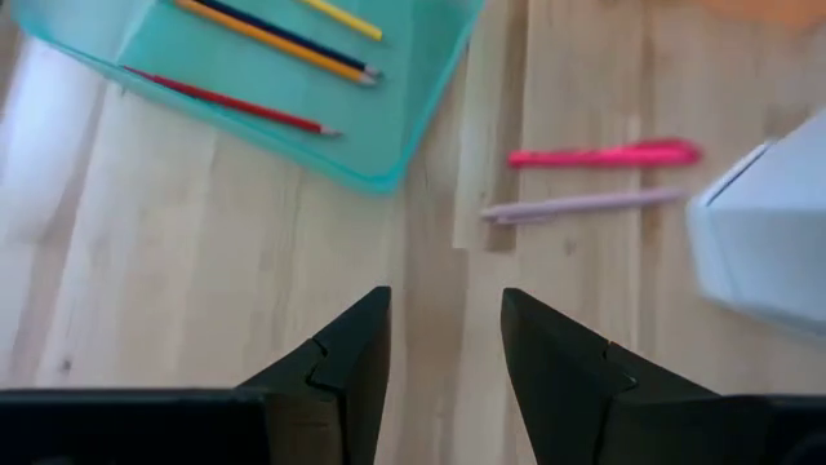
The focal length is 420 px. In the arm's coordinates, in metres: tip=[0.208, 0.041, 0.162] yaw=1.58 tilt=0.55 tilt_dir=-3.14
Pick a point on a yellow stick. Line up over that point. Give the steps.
Yellow stick: at (371, 30)
Going straight down, the gripper lands at: (430, 316)
Gap right in the image ≈ -0.044 m
Gap up in the image ≈ 0.214 m
Image right, in the arm's axes = (cos(yaw), sin(yaw)) = (cos(1.58), sin(1.58)) = (-0.009, 1.000)
Image up, in the arm's axes = (-sin(yaw), cos(yaw)) = (-1.000, -0.009)
Move = gap right · image right + gap up · image up = -0.044 · (-0.009, 1.000) + 0.214 · (-1.000, -0.009) = (-0.214, -0.046) m
Goal = tip + move = (0.208, 0.041) + (-0.214, -0.046) = (-0.006, -0.005) m
Distance to move = √((-0.214)² + (-0.046)²) = 0.219 m
Already lined up (within 0.02 m)? 0.219 ≥ 0.02, so no
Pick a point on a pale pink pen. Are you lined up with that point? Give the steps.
Pale pink pen: at (514, 213)
Going straight down, the gripper lands at: (430, 316)
Gap right in the image ≈ 0.061 m
Gap up in the image ≈ 0.072 m
Image right, in the arm's axes = (cos(yaw), sin(yaw)) = (cos(1.58), sin(1.58)) = (-0.009, 1.000)
Image up, in the arm's axes = (-sin(yaw), cos(yaw)) = (-1.000, -0.009)
Move = gap right · image right + gap up · image up = 0.061 · (-0.009, 1.000) + 0.072 · (-1.000, -0.009) = (-0.073, 0.060) m
Goal = tip + move = (0.208, 0.041) + (-0.073, 0.060) = (0.135, 0.101) m
Distance to move = √((-0.073)² + 0.060²) = 0.094 m
Lined up (within 0.02 m)? 0.094 ≥ 0.02, so no
